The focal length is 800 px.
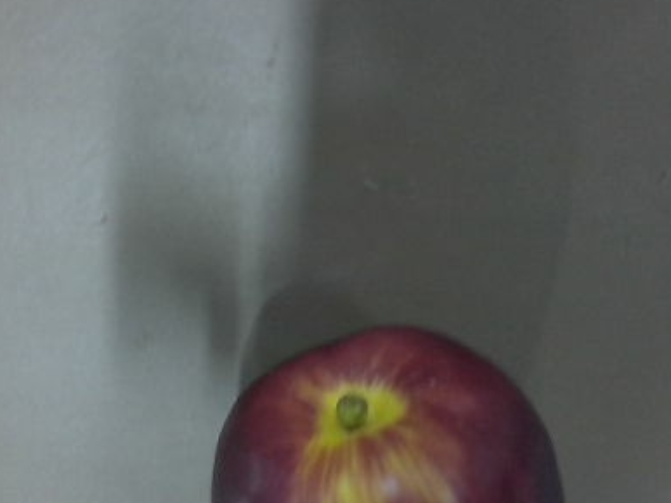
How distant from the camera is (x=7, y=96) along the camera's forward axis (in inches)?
7.58

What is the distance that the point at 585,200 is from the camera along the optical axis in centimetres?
20.6

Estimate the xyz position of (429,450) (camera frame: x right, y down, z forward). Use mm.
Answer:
(18, 39, 156)

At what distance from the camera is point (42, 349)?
0.209 meters

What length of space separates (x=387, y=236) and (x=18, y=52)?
10.0cm

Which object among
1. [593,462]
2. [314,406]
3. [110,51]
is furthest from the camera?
[593,462]

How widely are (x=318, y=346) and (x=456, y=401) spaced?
56 millimetres

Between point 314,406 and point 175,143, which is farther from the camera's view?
point 175,143

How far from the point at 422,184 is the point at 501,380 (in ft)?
0.175

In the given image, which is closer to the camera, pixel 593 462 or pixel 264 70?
pixel 264 70

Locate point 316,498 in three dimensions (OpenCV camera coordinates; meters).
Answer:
(-0.004, 0.047, 0.152)

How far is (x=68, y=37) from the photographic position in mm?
190

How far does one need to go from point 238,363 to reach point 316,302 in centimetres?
2.7

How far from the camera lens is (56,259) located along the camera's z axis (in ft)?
0.666

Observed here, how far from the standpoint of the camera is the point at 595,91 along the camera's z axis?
7.84 inches

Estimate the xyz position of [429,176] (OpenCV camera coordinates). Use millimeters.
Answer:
(23, -19, 202)

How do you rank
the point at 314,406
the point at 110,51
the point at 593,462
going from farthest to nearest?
the point at 593,462 > the point at 110,51 > the point at 314,406

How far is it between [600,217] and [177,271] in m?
0.109

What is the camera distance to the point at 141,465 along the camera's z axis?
218 millimetres

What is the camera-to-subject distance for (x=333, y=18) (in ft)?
0.630

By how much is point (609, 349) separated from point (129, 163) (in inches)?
5.30

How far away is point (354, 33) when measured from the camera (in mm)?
193
